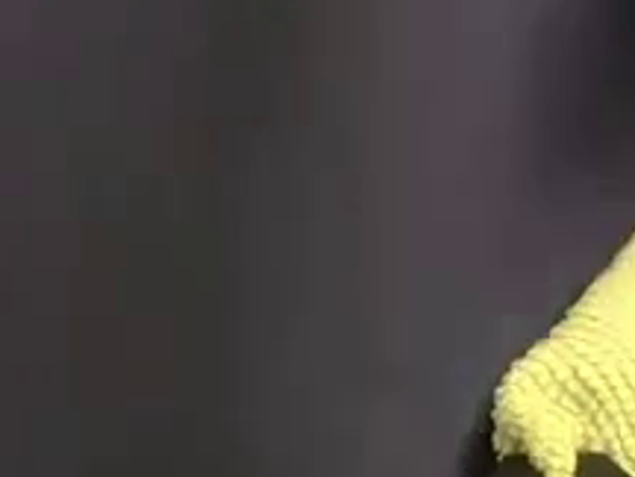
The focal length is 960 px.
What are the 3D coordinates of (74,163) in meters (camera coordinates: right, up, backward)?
(-0.032, 0.010, -0.136)

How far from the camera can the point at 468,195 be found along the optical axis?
0.133m

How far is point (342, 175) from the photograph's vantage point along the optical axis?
0.136m

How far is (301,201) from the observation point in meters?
0.134

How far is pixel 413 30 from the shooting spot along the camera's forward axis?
0.144m

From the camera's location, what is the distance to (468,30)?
0.144m

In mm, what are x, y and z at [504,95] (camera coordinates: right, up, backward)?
(28, 21, -140)

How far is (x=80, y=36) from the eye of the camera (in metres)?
0.144

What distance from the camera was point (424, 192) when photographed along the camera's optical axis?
5.27 inches

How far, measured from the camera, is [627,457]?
11.1 cm

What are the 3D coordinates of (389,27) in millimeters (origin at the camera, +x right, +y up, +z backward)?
(11, 31, -145)

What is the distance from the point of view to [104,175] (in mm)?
136
